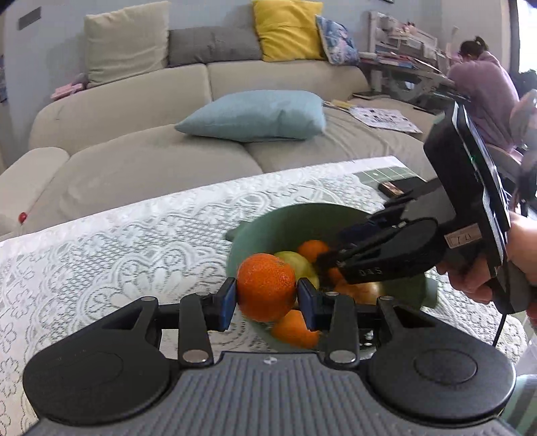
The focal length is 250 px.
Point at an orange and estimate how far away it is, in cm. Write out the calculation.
Pixel: (265, 280)
Endpoints: (264, 253), (268, 321)
Apparent size = √((268 − 264)² + (321 − 253)²) = 68 px
Actual size ≈ 4.1 cm
Depth = focal length × actual size ÷ apparent size = 250 × 4.1 ÷ 68 = 15.1 cm
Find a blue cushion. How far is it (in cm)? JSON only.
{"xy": [250, 115], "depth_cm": 67.2}
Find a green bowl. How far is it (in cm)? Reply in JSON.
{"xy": [282, 229], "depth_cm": 29.8}
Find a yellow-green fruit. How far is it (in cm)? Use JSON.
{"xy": [302, 268], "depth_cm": 25.0}
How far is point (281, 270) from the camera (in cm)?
14.4
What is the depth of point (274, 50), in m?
1.084
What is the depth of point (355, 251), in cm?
19.9
